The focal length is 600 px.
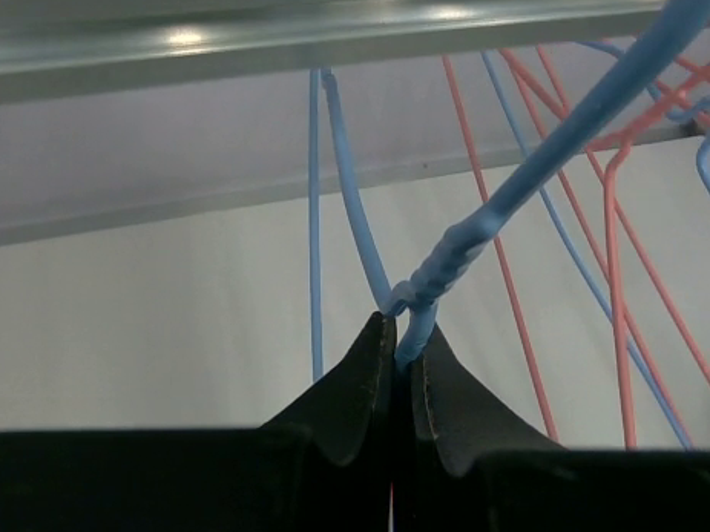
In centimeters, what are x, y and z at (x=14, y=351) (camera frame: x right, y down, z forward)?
(-31.1, 7.8, 57.1)

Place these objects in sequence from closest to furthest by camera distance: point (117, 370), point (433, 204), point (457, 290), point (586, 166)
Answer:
point (117, 370)
point (457, 290)
point (433, 204)
point (586, 166)

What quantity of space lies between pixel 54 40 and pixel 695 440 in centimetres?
66.8

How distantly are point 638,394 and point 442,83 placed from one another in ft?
1.285

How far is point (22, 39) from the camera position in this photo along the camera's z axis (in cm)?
11.4

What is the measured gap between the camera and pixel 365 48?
13.7 cm

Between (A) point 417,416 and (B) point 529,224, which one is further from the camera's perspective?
(B) point 529,224

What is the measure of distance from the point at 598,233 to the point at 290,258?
1.224ft

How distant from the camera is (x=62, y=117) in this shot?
0.540 m

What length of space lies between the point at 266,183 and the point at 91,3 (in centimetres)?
59.0

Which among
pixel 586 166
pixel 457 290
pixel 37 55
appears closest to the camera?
pixel 37 55

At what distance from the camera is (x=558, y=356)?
626 mm

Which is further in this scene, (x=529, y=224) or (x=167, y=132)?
(x=529, y=224)

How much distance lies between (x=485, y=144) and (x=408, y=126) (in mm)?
127

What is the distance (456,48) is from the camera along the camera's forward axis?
145 mm

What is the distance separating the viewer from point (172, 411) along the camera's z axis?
0.559 metres

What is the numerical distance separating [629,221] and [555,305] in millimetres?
173

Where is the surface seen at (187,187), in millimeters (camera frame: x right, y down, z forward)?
(-182, -86, 667)

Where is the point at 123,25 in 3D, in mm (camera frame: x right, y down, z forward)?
(-45, -47, 118)

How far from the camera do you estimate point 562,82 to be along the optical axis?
68.2 centimetres

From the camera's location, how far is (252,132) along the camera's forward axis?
24.51 inches

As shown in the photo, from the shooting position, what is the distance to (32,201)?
620 mm

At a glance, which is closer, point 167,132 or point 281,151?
point 167,132
